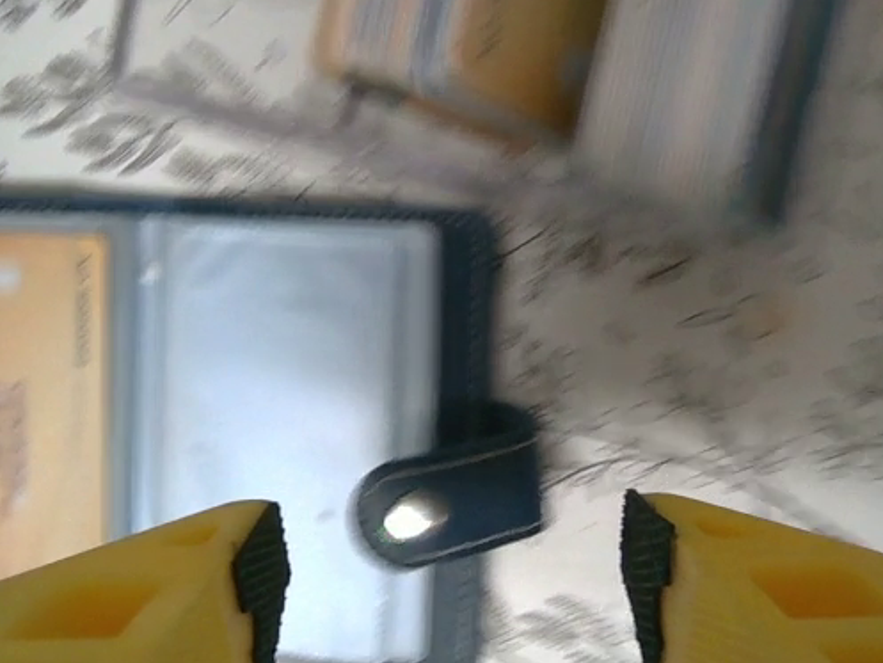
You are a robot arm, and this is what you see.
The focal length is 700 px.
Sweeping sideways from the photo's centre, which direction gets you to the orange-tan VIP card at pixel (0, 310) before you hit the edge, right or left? Left.
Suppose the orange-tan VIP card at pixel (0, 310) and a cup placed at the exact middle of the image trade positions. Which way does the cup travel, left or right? Left.
